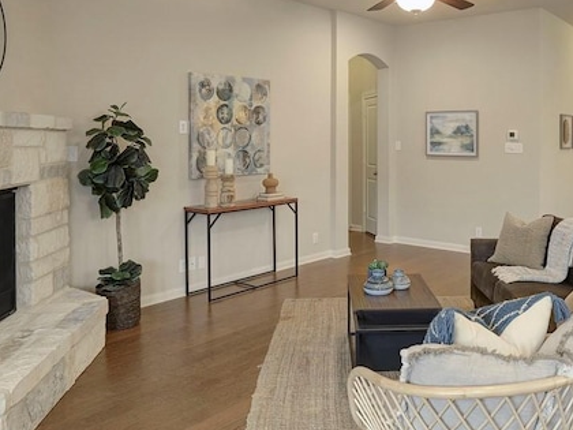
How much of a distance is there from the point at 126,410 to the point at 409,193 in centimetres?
557

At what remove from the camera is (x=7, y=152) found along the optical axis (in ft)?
12.1

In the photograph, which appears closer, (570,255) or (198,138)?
(570,255)

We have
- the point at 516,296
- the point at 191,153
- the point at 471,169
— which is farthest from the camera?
the point at 471,169

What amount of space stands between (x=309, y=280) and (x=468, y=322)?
13.9 feet

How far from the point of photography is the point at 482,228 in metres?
7.44

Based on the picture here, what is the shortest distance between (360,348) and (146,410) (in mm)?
1175

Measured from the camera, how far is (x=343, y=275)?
6.40m

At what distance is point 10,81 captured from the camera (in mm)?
4077

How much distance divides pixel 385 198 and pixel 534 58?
100 inches

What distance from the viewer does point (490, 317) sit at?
2.27 metres

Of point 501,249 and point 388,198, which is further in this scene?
point 388,198

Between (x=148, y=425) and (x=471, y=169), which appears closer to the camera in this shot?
(x=148, y=425)

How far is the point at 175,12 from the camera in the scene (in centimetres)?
547

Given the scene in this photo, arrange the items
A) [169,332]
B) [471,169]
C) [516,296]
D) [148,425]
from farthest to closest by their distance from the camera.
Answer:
[471,169]
[169,332]
[516,296]
[148,425]

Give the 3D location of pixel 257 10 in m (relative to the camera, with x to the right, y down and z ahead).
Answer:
(-0.28, -2.01, 6.19)

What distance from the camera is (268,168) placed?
6.39 meters

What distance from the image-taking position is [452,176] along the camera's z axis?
7.65 m

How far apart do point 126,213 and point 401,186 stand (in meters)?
4.11

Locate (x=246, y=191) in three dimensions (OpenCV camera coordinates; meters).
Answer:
(-0.39, -0.23, 6.25)

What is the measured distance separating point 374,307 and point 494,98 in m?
4.60

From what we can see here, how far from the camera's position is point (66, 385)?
3.48 metres

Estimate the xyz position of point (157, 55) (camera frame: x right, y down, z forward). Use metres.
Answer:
(-1.07, -1.33, 5.35)
